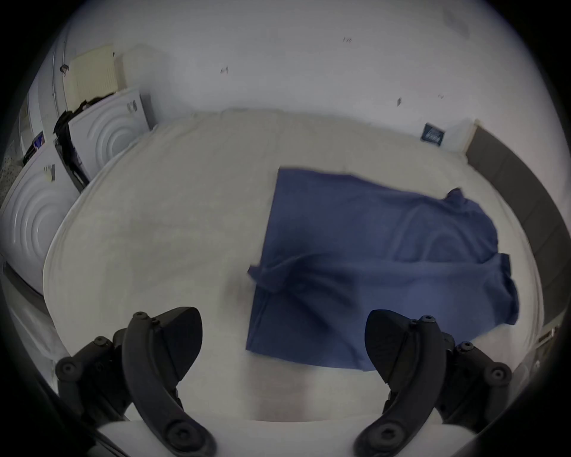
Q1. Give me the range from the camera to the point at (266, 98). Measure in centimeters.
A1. 75.6 cm

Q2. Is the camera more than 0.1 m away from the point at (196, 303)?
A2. yes

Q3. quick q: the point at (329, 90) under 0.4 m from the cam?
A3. no

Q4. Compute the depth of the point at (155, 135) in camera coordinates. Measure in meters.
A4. 0.558 m

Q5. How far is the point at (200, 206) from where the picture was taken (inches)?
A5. 10.6 in

